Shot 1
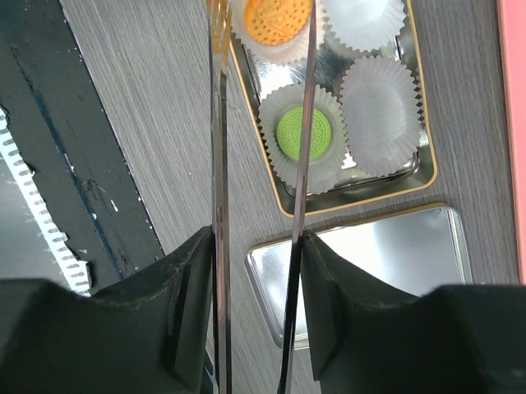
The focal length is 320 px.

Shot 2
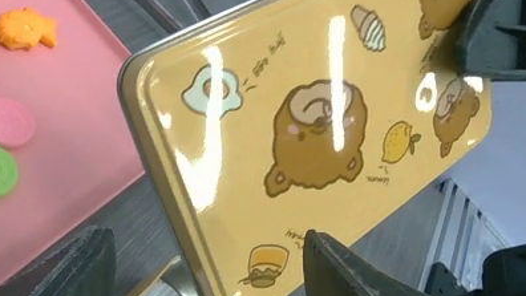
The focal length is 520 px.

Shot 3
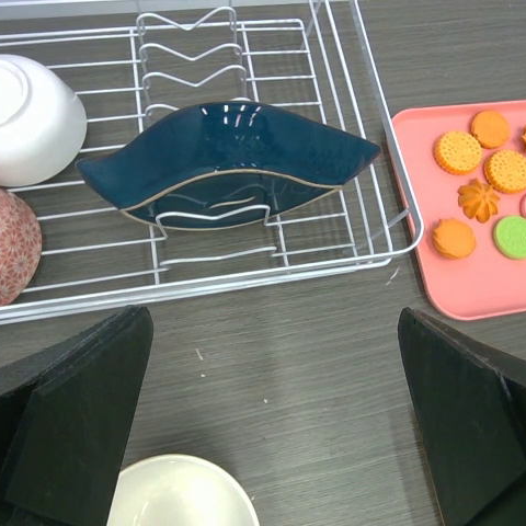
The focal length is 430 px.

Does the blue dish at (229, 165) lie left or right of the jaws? left
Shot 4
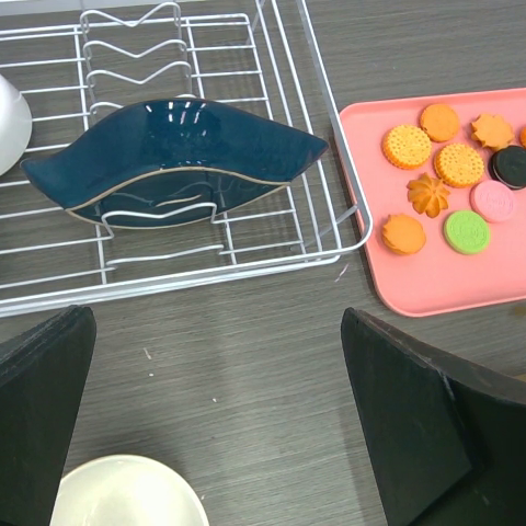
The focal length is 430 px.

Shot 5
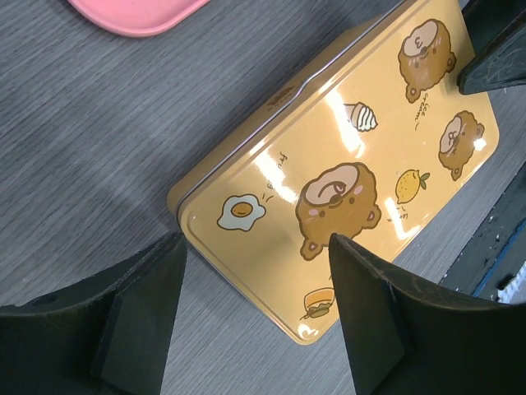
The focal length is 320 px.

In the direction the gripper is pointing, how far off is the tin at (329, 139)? 47mm
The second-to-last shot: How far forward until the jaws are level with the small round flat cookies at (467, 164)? 262mm
